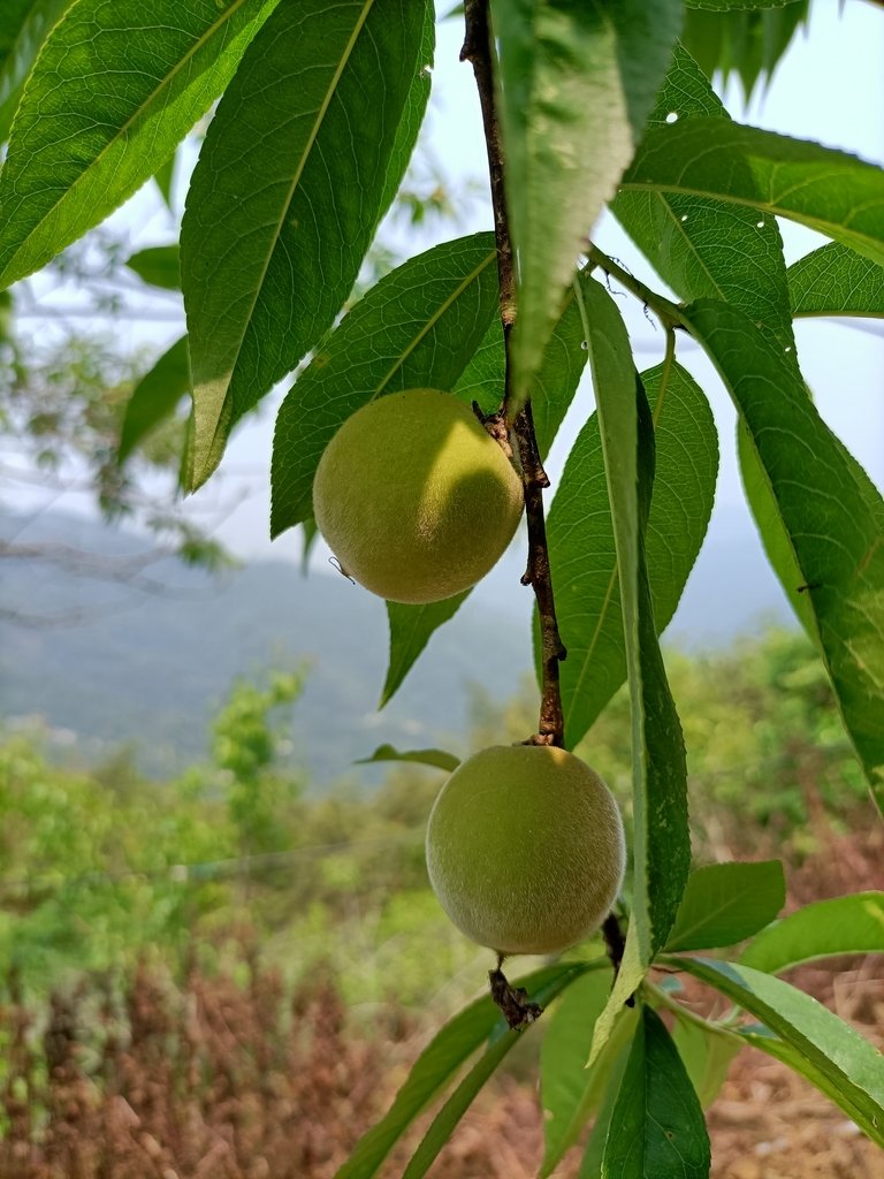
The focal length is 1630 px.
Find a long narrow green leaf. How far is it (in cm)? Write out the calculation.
Position in the image: (642, 659)
Edges: (595, 1054), (601, 288)
Span in the image = sqrt((601 - 595)^2 + (1054 - 288)^2) = 766 px
Actual span ≈ 12.7 cm
Depth = focal length * actual span / span in the image = 1630 * 12.7 / 766 = 27.0 cm
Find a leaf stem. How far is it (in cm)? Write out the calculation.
Position in the image: (638, 289)
Edges: (587, 249), (686, 326)
Span in the image = sqrt((686 - 587)^2 + (326 - 249)^2) = 125 px
Actual span ≈ 2.6 cm
Depth = focal length * actual span / span in the image = 1630 * 2.6 / 125 = 33.9 cm
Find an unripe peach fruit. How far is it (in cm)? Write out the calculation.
Position in the image: (414, 497)
Edges: (385, 396), (448, 596)
Span in the image = sqrt((448 - 385)^2 + (596 - 396)^2) = 210 px
Actual span ≈ 4.1 cm
Depth = focal length * actual span / span in the image = 1630 * 4.1 / 210 = 31.8 cm
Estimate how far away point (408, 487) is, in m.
0.313
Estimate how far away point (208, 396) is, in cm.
33.6
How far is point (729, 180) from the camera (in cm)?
30.2
